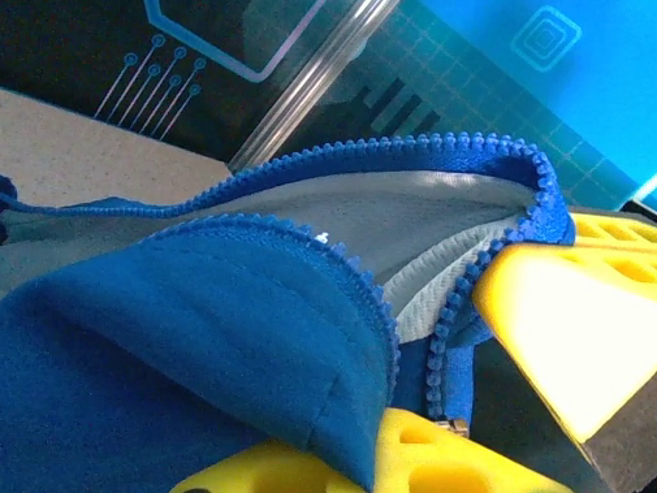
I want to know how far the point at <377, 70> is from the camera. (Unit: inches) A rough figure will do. 32 in.
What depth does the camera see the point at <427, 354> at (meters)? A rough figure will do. 0.11 m.
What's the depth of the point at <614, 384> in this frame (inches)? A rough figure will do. 4 in.
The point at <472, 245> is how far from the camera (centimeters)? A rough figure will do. 11 cm.
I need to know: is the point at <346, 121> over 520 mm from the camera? Yes.
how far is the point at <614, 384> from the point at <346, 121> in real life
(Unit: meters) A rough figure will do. 0.78 m.
